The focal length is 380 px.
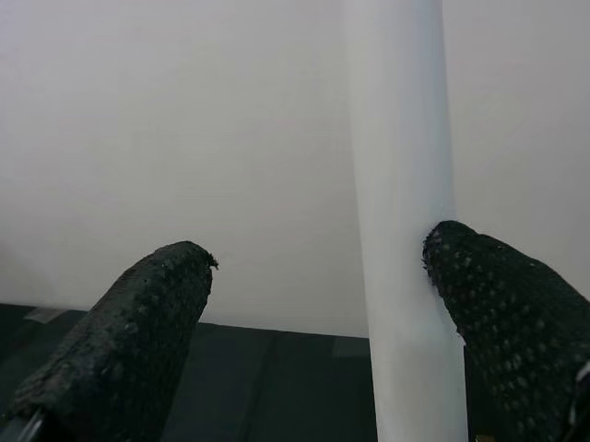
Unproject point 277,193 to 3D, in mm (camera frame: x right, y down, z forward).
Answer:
(-24, -31, 446)

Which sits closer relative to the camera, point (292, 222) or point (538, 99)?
point (538, 99)

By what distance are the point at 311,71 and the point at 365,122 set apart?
31.0 cm

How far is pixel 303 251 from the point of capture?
1.553ft

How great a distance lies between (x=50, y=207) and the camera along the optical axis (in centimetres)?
51.0

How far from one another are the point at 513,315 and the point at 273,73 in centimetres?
36.9

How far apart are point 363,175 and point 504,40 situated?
0.34 meters

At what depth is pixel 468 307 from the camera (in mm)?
80

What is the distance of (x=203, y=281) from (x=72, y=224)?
1.688 feet

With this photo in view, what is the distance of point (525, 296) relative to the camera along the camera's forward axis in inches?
2.60

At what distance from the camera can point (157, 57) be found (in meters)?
0.40

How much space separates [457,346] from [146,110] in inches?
16.73

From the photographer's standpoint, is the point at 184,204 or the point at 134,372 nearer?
the point at 134,372

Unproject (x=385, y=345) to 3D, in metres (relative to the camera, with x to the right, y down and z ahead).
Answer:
(0.024, 0.035, 0.103)

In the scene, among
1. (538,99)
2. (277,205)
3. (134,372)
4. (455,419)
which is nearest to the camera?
(134,372)

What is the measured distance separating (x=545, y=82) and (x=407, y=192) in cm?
35.5

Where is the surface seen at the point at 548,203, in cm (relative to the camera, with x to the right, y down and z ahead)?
(27.0, -1.7, 40.2)

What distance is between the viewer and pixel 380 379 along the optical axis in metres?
0.11

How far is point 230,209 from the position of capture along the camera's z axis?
466 millimetres

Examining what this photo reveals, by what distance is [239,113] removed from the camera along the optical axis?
41.3 centimetres

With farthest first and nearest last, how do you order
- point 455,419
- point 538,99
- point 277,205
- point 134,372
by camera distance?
point 277,205, point 538,99, point 455,419, point 134,372

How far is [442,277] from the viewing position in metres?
0.09

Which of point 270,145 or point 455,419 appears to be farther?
point 270,145
